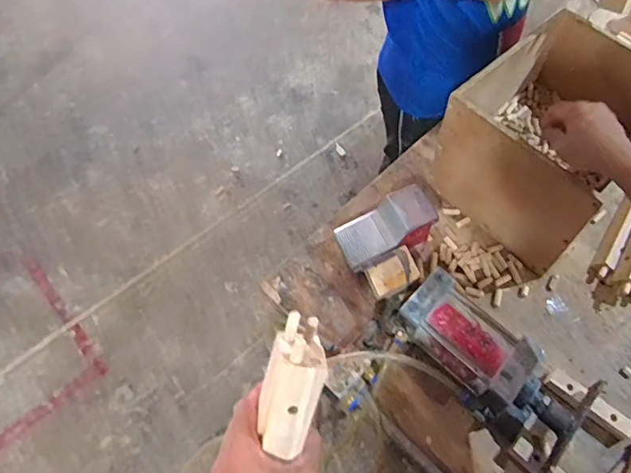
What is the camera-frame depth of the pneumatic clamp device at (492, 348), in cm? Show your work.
Edge pixels: (424, 280), (569, 433)
Real span across the line of sight ≈ 29.8 cm
Span in pixels = sqrt((569 - 424)^2 + (433 - 280)^2) = 211 px
Focal length ≈ 490 px
Depth = focal length * real span / span in pixels = 490 * 29.8 / 211 = 69.2 cm
